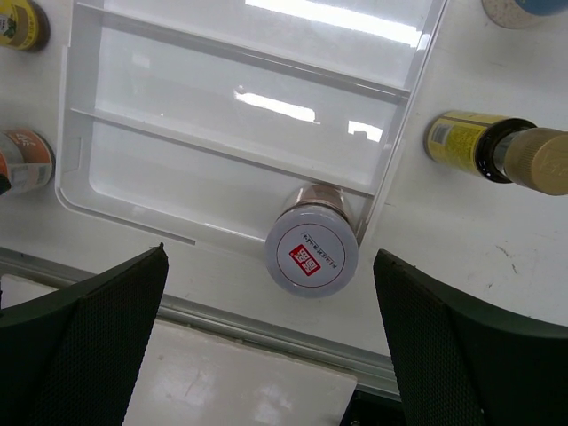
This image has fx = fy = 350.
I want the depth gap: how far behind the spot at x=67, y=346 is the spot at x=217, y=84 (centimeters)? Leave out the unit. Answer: 21.4
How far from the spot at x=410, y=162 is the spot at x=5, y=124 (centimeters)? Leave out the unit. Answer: 38.3
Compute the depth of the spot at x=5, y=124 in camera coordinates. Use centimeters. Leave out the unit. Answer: 33.3
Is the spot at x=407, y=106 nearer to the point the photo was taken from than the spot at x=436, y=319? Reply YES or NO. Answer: NO
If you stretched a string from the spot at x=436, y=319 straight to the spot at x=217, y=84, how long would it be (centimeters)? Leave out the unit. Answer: 26.8
